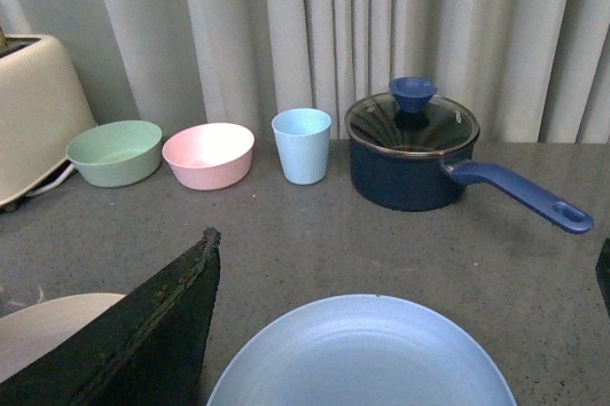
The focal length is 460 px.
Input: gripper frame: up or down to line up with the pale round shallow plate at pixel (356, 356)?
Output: Down.
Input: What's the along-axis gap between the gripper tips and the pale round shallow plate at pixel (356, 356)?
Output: 16.6 centimeters.
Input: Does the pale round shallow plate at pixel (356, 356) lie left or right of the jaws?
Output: Left.
